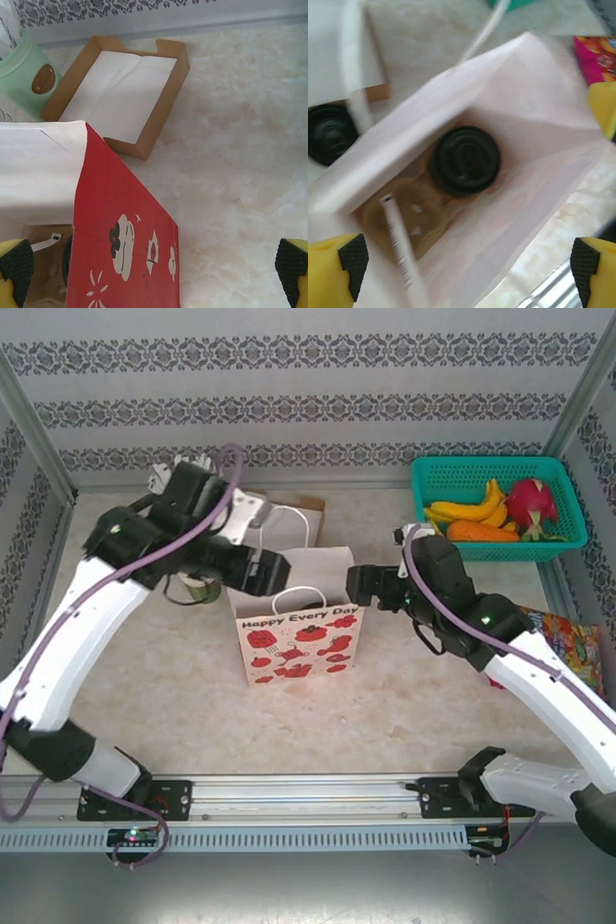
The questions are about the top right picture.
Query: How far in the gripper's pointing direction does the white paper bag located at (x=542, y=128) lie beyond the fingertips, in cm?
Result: 17.9 cm.
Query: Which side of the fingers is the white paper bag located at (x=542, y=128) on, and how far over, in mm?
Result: That's 76 mm right.
